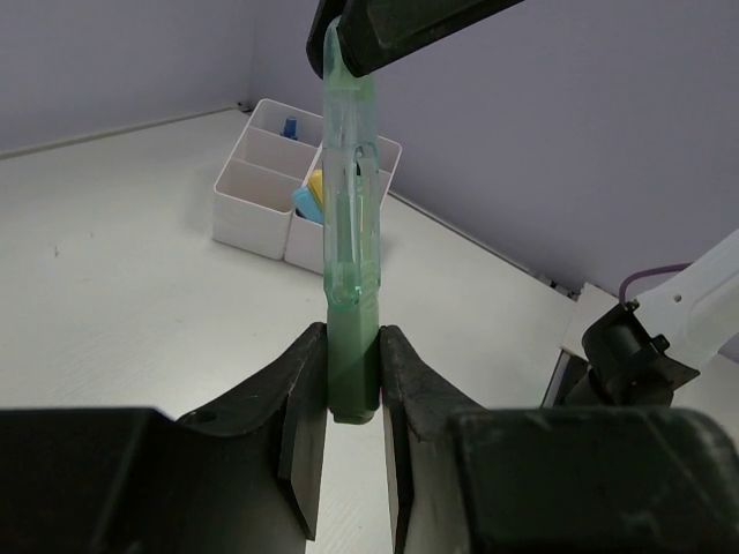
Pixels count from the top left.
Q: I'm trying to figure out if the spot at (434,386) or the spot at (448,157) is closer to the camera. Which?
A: The spot at (434,386).
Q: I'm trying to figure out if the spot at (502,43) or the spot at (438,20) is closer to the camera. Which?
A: The spot at (438,20).
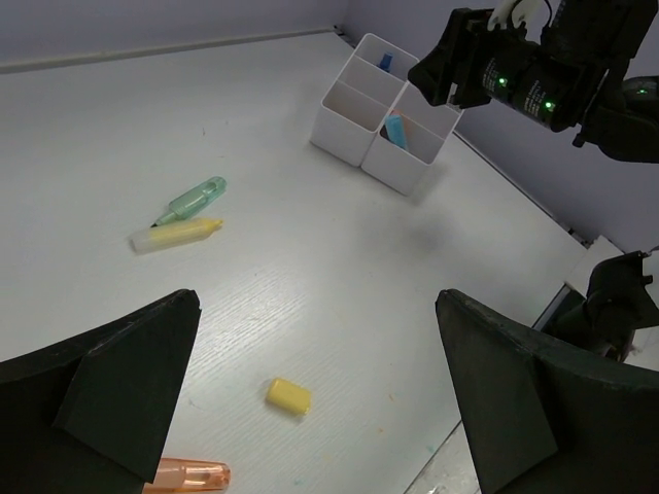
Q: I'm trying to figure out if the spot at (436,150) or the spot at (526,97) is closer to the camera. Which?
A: The spot at (526,97).
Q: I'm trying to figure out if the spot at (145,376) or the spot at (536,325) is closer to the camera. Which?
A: The spot at (145,376).
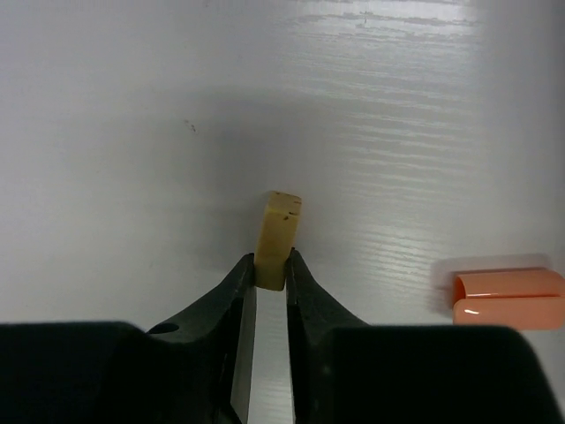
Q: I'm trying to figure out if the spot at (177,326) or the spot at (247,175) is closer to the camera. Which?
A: The spot at (177,326).
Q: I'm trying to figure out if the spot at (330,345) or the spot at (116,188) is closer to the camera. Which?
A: The spot at (330,345).
